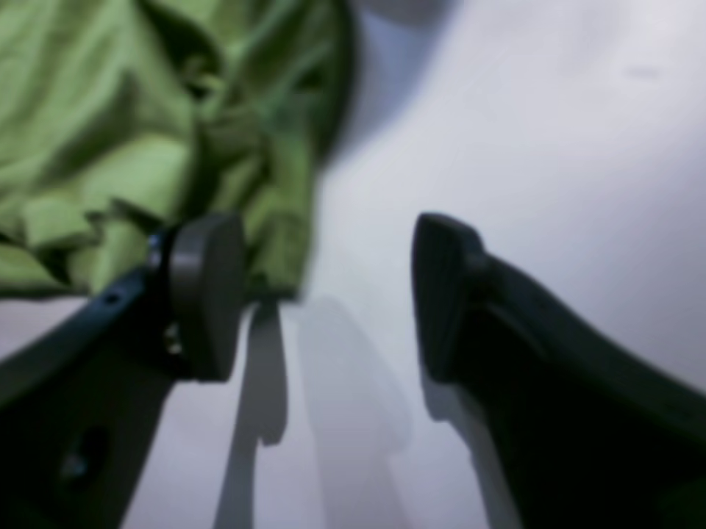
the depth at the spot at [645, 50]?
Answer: 11.5cm
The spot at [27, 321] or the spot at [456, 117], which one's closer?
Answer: the spot at [456, 117]
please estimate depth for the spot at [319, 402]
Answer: 14.0cm
